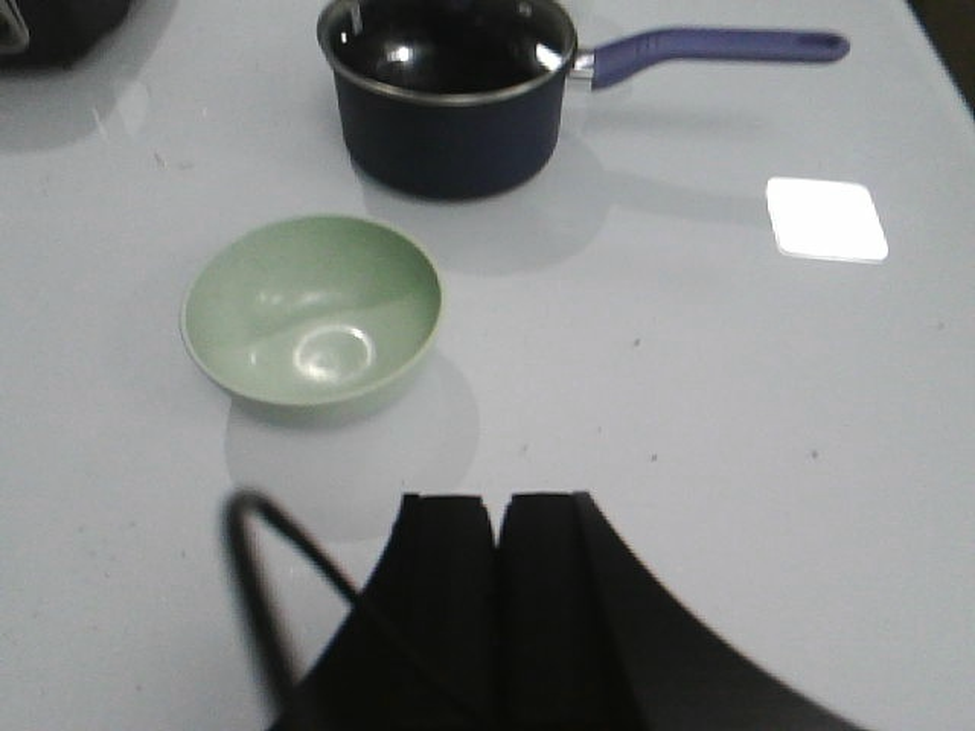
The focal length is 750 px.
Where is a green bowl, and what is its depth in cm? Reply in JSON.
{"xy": [316, 311], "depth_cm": 46.5}
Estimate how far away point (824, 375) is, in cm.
44.8
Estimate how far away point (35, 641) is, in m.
0.338
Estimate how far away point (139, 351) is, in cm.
43.9
